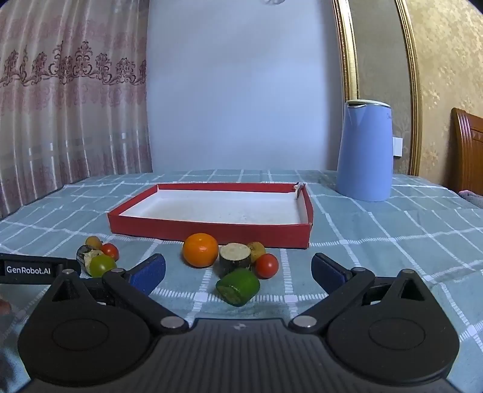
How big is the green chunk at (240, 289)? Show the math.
Actual size ≈ 3.2 cm
Edge pixels: (228, 273), (249, 301)
Size in the image = √((249 − 228)² + (301 − 273)²) = 35 px
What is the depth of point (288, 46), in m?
0.966
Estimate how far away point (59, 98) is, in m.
0.805
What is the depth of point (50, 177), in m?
0.830
